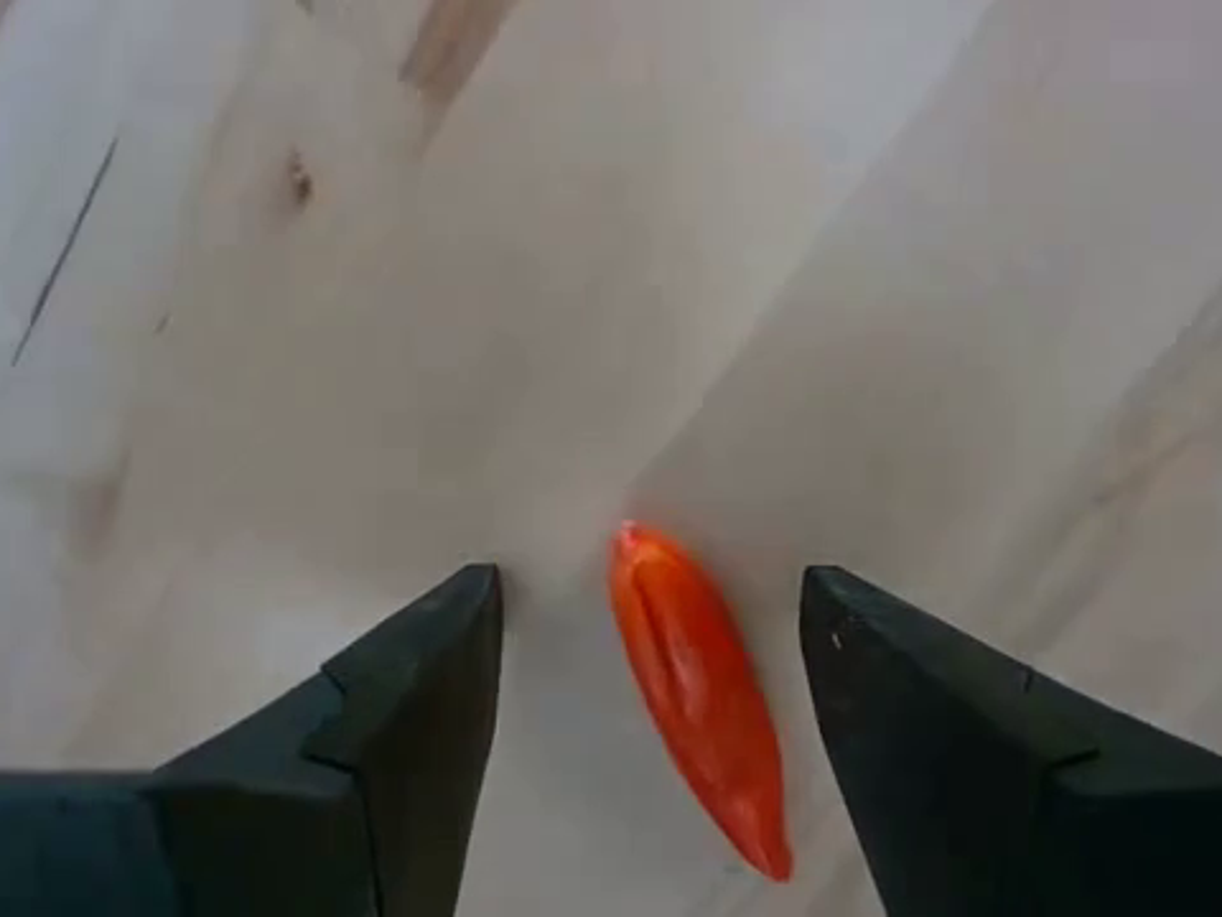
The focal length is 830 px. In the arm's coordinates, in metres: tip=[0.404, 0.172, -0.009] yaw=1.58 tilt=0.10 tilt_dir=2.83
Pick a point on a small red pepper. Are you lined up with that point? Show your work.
Small red pepper: at (696, 689)
Where the gripper would land: (661, 609)
Error right in the picture ≈ 0.004 m
Error up in the picture ≈ -0.008 m
Picture right, in the arm's axes = (cos(yaw), sin(yaw)) = (cos(1.58), sin(1.58)) = (-0.009, 1.000)
Picture up, in the arm's axes = (-sin(yaw), cos(yaw)) = (-1.000, -0.009)
Move = error right · picture right + error up · picture up = 0.004 · (-0.009, 1.000) + (-0.008) · (-1.000, -0.009) = (0.008, 0.004) m
Goal = tip + move = (0.404, 0.172) + (0.008, 0.004) = (0.412, 0.176) m
Length of the move = √(0.008² + 0.004²) = 0.009 m
Lined up (within 0.02 m)? 0.009 < 0.02, so yes
